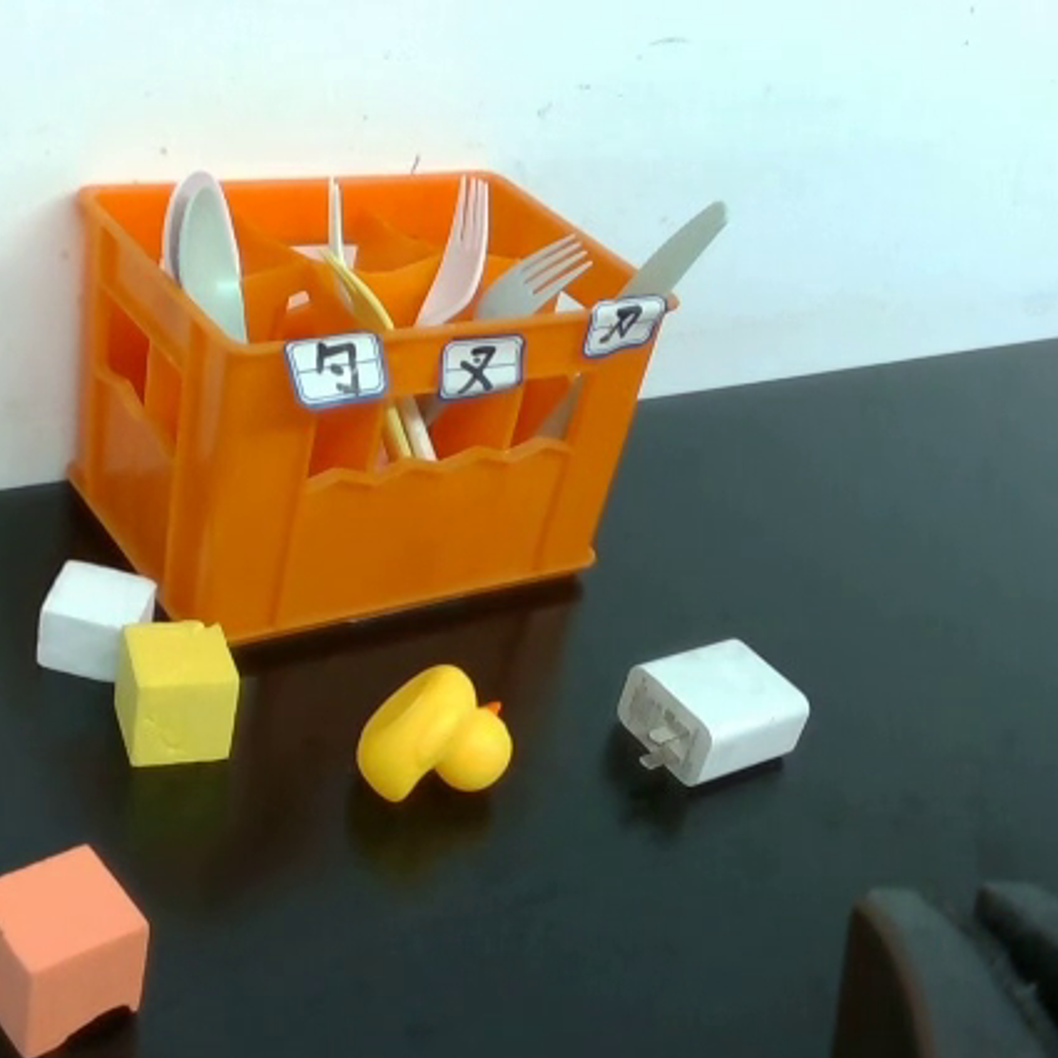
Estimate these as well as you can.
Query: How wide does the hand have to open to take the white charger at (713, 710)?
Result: For the white charger at (713, 710), the width is 2.5 inches.
